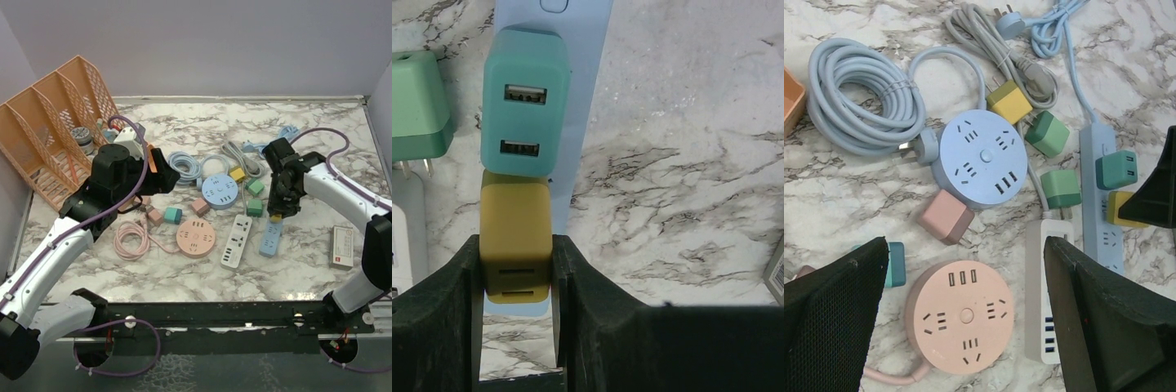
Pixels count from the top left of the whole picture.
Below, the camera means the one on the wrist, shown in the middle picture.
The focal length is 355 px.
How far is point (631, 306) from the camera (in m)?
0.075
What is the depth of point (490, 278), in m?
0.128
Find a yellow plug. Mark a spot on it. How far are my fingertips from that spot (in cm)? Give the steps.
Where the fingertips would meet: pixel (521, 242), depth ≈ 14.9 cm
Yellow plug: pixel (515, 236), depth ≈ 12.6 cm
Ahead = object depth - fingertip depth = 12.6 - 14.9 = -2.3 cm
Right of the fingertips ≈ -0.1 cm
Down from the fingertips ≈ -0.5 cm
Total distance = √(ahead² + right² + down²) = √((-2.3)² + (-0.1)² + (-0.5)²) = 2.4 cm
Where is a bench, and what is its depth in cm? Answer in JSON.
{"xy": [695, 123], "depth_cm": 18.8}
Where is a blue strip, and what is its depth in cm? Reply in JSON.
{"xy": [589, 74], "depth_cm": 14.5}
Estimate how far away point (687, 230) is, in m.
0.229
